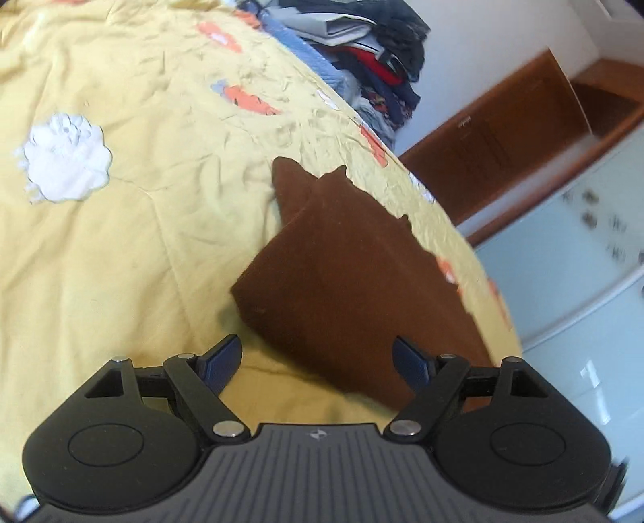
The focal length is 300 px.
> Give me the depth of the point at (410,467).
4.7cm
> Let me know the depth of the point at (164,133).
18.6cm
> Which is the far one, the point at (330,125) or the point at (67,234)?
The point at (330,125)
